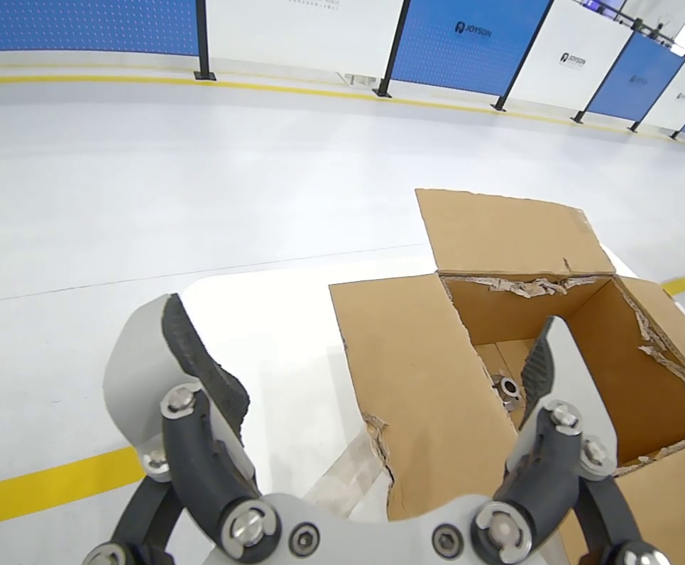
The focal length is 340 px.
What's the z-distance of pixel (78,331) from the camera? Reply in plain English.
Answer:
The z-distance from the camera to pixel (78,331) is 111.2 cm.
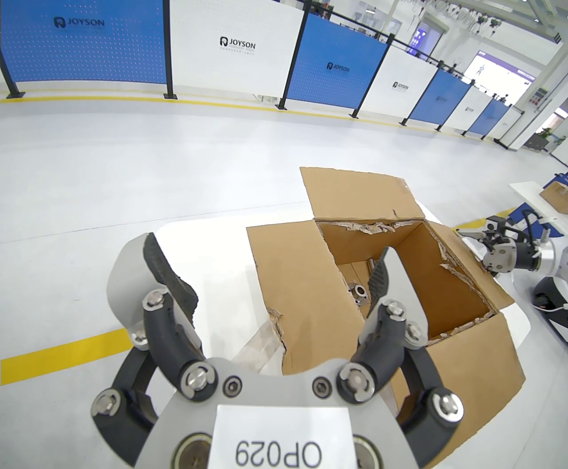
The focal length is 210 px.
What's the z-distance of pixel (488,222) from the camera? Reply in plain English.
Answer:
The z-distance from the camera to pixel (488,222) is 43.6 cm.
